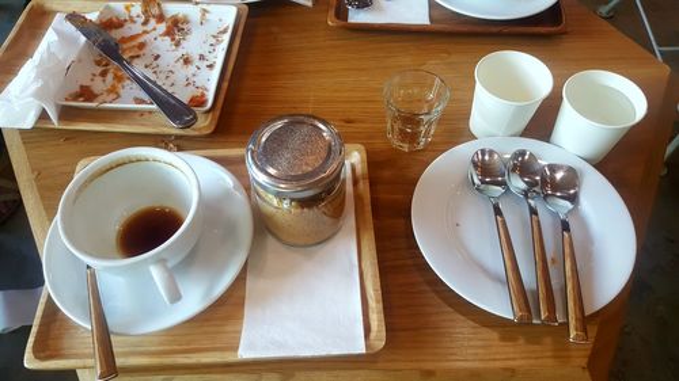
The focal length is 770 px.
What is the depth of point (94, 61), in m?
0.73
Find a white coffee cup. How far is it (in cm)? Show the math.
Pixel: (124, 199)
Endpoints: (59, 209), (201, 216)
Apparent size = √((201 - 59)² + (216 - 209)²) = 142 px
Physical size ≈ 10.5 cm
Depth = focal length × physical size / apparent size = 770 × 10.5 / 142 = 56.9 cm
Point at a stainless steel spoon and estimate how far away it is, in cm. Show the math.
Pixel: (562, 204)
Endpoints: (557, 164), (579, 342)
Apparent size = √((579 - 557)² + (342 - 164)²) = 179 px
Physical size ≈ 14.3 cm
Depth = focal length × physical size / apparent size = 770 × 14.3 / 179 = 61.5 cm
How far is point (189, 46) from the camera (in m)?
0.75
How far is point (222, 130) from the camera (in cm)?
69.0
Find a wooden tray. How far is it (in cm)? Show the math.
Pixel: (220, 315)
Endpoints: (27, 366), (372, 242)
Apparent size = √((372 - 27)² + (366 - 242)²) = 367 px
Physical size ≈ 26.6 cm
Depth = focal length × physical size / apparent size = 770 × 26.6 / 367 = 55.8 cm
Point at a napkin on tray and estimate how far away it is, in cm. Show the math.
Pixel: (304, 296)
Endpoints: (269, 357), (349, 168)
Apparent size = √((349 - 269)² + (357 - 168)²) = 205 px
Physical size ≈ 15.1 cm
Depth = focal length × physical size / apparent size = 770 × 15.1 / 205 = 56.7 cm
